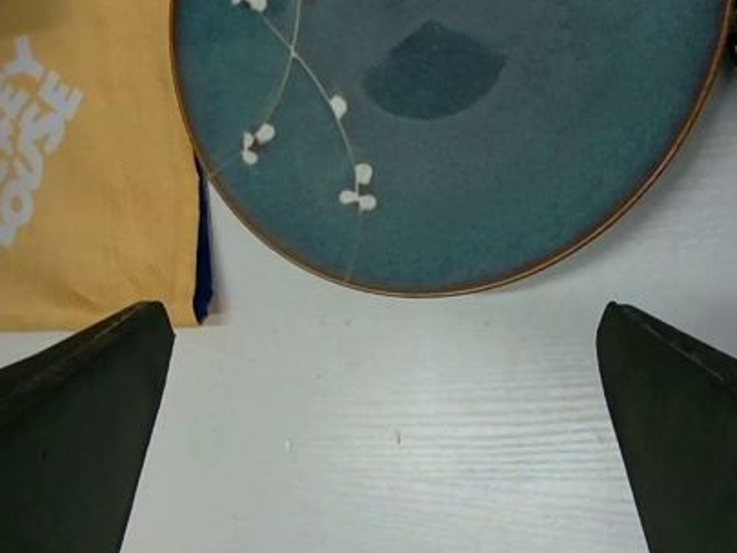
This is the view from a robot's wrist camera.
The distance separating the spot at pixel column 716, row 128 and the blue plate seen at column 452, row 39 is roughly 98 mm.
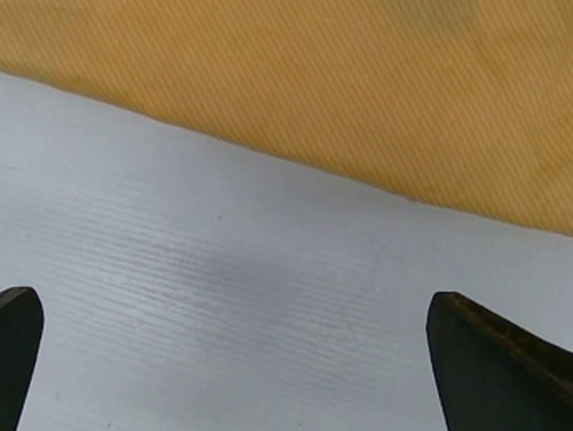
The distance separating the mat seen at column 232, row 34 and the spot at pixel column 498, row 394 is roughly 173 mm.
